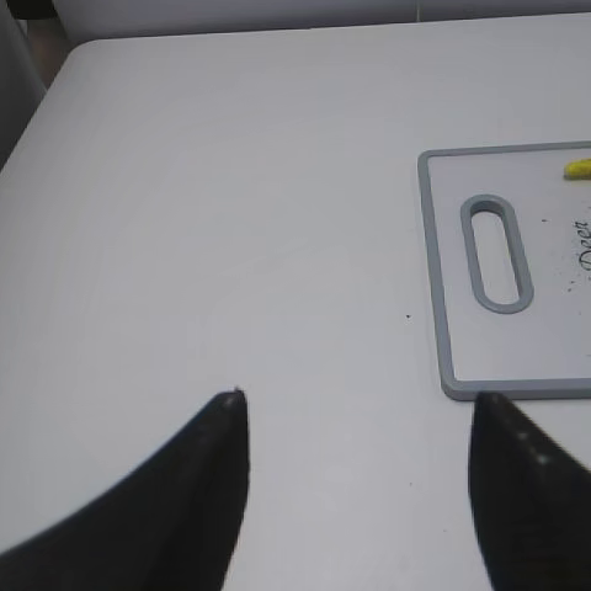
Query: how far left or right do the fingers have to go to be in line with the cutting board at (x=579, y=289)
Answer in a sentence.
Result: The horizontal offset in the image from the tool tip to the cutting board at (x=579, y=289) is 0.153 m to the right.
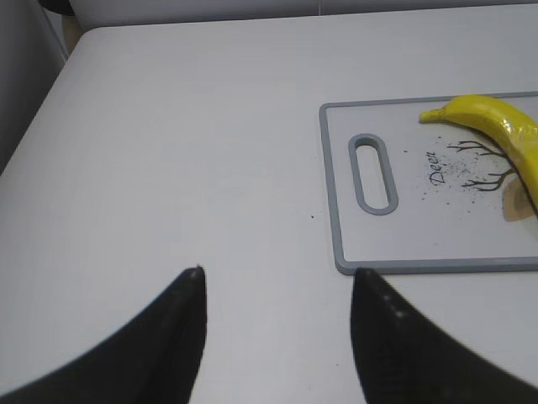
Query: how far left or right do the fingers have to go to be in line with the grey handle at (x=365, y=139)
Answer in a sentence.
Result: The horizontal offset in the image from the tool tip to the grey handle at (x=365, y=139) is 0.102 m to the right.
